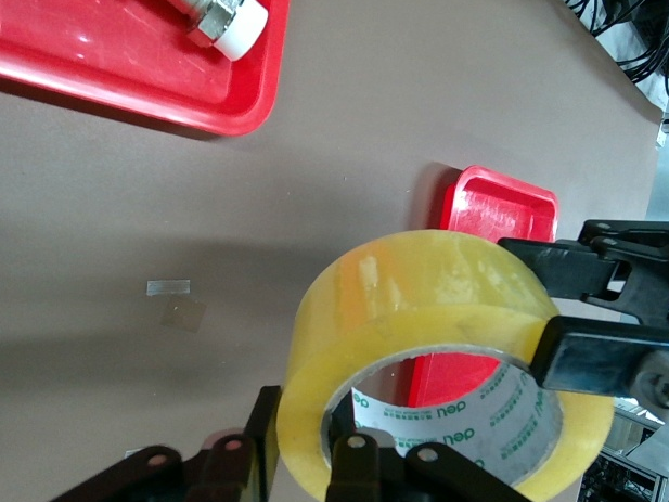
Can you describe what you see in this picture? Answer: Black gripper fingers surround a roll of yellowish clear tape above a grey-brown surface, with red plastic trays nearby and a metal and white fitting in one of them.
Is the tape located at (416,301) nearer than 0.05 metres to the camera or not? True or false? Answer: false
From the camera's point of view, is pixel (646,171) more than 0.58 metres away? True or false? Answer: true
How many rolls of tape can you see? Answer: One roll
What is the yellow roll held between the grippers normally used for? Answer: It is adhesive tape, normally used for sealing boxes and packages.
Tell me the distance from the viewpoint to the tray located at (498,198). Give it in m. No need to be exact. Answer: Approximately 0.57 metres.
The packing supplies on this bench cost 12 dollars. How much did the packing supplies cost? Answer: They cost 12 dollars.
